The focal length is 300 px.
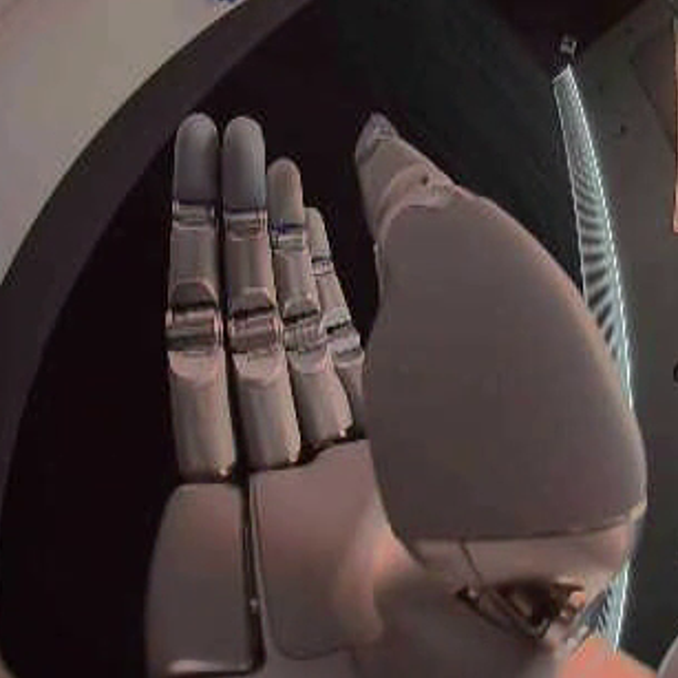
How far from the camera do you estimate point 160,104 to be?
0.717 feet

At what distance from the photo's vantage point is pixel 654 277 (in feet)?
3.219

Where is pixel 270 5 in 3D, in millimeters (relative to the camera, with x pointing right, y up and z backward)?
(-113, 344, -290)

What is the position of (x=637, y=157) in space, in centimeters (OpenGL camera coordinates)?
(190.4, 85.6, -109.5)

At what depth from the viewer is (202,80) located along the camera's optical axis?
0.262 meters

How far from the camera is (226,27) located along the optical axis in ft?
0.797

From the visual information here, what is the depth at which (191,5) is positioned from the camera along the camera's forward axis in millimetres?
154

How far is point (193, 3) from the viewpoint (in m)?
0.154

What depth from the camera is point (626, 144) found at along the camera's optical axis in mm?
1174

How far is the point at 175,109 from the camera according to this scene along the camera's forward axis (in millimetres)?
246

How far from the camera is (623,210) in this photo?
118.8 cm

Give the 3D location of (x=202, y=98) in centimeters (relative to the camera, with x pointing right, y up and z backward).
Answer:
(-17.0, 20.9, -28.1)
